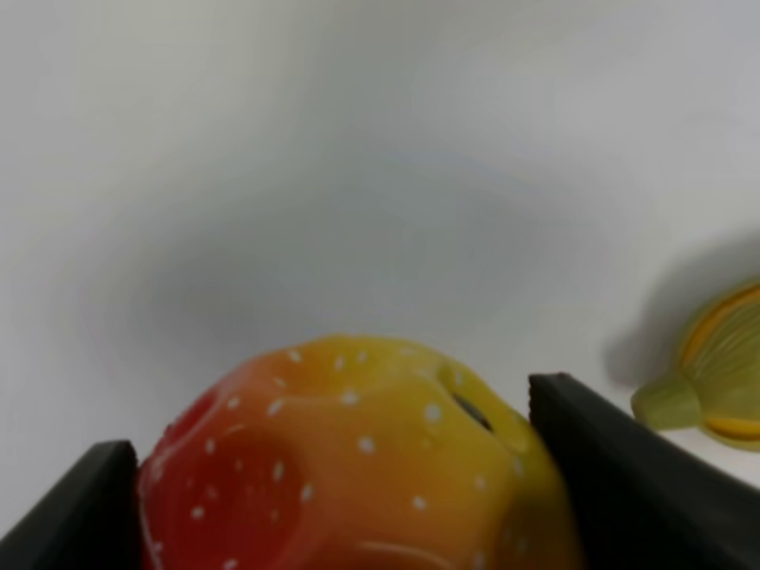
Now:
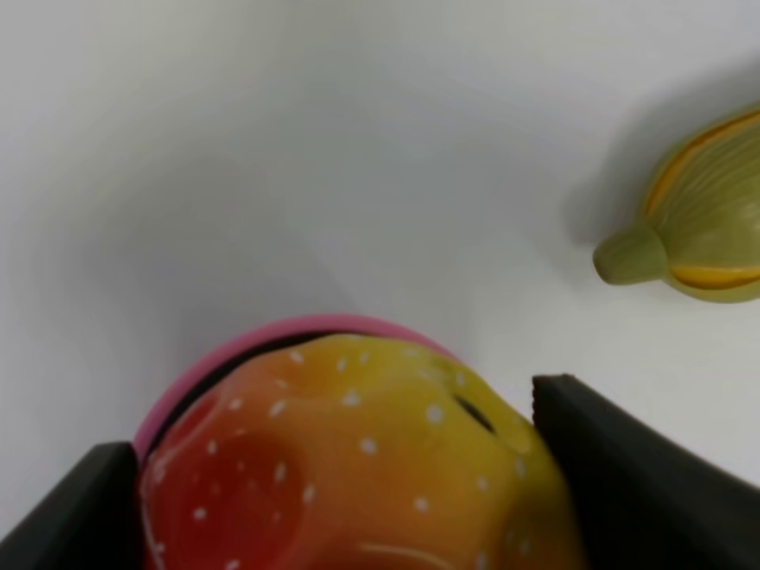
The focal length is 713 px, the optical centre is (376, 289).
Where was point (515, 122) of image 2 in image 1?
[559, 271]
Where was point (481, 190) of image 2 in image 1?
[526, 331]
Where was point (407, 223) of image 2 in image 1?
[458, 357]
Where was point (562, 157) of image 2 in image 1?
[602, 304]
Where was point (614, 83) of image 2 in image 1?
[650, 241]
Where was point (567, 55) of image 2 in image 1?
[607, 213]
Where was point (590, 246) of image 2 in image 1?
[629, 390]
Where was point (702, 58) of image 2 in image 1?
[732, 222]
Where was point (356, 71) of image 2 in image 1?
[417, 219]
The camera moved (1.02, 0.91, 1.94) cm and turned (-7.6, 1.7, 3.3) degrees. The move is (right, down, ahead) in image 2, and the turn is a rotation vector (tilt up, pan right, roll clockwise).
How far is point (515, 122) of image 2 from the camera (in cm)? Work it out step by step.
In image 1: (559, 271)
Lens distortion: small
Corrected for the turn = (559, 271) rotated by (7.6, -1.7, -3.3) degrees = (535, 166)
Disparity in y = 166 - 122 = 44 px
Pixels from centre = 166 - 289 = -123 px
Depth = (focal length * move down - pixels from centre * move ahead) / disparity = (713 * 0.91 - (-123) * 1.94) / 44 = (648.83 - (-238.62)) / 44 = 887.45 / 44 = 20.2 cm
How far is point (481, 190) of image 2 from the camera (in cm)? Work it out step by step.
In image 1: (526, 331)
Lens distortion: small
Corrected for the turn = (526, 331) rotated by (7.6, -1.7, -3.3) degrees = (504, 228)
Disparity in y = 228 - 190 = 38 px
Pixels from centre = 228 - 289 = -61 px
Depth = (focal length * move down - pixels from centre * move ahead) / disparity = (713 * 0.91 - (-61) * 1.94) / 38 = (648.83 - (-118.34)) / 38 = 767.17 / 38 = 20.2 cm
